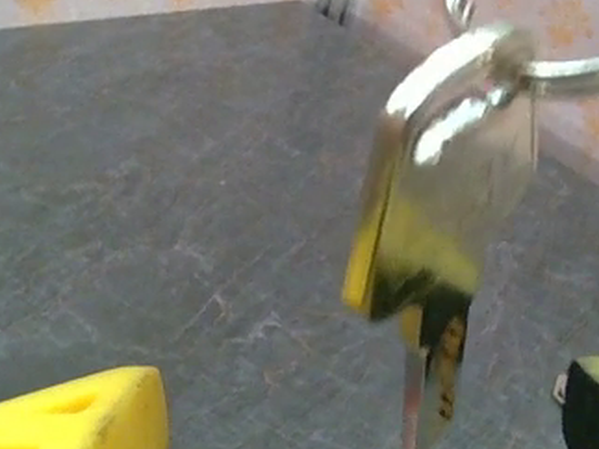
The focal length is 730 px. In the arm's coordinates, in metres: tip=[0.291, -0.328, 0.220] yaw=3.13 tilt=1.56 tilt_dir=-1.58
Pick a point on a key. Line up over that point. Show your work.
Key: pixel (453, 156)
Spot straight below the gripper: (365, 399)
Offset right in the picture ~ -0.004 m
Offset up in the picture ~ -0.014 m, ignoring height (the point only appears above the landing spot because of the viewpoint)
Picture right, in the arm's axes = (cos(yaw), sin(yaw)) = (cos(3.13), sin(3.13)) = (-1.000, 0.012)
Picture up, in the arm's axes = (-sin(yaw), cos(yaw)) = (-0.012, -1.000)
Move = offset right * picture right + offset up * picture up = -0.004 * (-1.000, 0.012) + (-0.014) * (-0.012, -1.000) = (0.004, 0.014) m
Goal = tip + move = (0.291, -0.328) + (0.004, 0.014) = (0.295, -0.314) m
Distance to move = sqrt(0.004**2 + 0.014**2) = 0.015 m
Lined up to begin with (within 0.02 m)? 0.015 < 0.02, so yes
